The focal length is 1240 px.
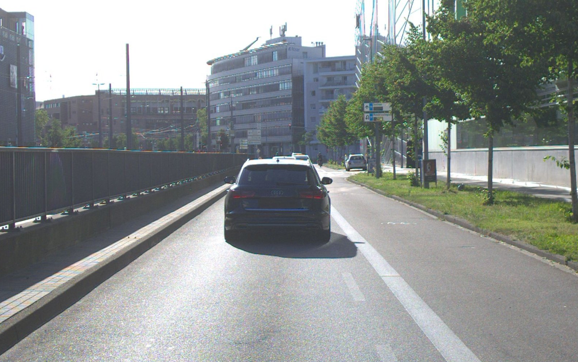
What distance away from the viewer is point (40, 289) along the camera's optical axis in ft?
41.1

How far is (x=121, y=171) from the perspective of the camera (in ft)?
77.5

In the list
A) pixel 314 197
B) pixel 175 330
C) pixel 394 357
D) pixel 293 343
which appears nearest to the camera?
pixel 394 357

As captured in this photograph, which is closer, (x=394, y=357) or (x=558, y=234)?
(x=394, y=357)

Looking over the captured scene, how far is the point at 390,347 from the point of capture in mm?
9868

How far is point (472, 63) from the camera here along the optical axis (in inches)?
1295

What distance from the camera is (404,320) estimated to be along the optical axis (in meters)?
11.5

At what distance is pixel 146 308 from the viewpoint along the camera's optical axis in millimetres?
12243

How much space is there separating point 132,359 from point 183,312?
2690 mm

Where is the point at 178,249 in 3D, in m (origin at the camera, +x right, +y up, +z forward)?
(-1.72, -1.06, 19.36)

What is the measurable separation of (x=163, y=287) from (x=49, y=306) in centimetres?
301

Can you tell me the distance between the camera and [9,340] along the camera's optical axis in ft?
31.5

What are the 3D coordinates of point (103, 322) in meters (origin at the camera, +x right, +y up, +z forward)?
(-1.67, -1.26, 11.23)

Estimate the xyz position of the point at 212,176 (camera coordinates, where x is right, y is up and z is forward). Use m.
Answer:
(-2.93, 0.17, 47.92)

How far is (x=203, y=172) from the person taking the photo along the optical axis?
44.2m

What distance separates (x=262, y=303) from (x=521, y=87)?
68.9 feet

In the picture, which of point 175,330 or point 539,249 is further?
point 539,249

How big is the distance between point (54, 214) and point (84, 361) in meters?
8.35

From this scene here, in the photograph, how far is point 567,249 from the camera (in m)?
18.0

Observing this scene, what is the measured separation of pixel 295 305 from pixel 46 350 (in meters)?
3.48

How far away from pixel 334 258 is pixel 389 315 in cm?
571

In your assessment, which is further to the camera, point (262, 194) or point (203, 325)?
point (262, 194)

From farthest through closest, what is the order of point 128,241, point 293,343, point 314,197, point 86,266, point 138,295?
point 314,197
point 128,241
point 86,266
point 138,295
point 293,343
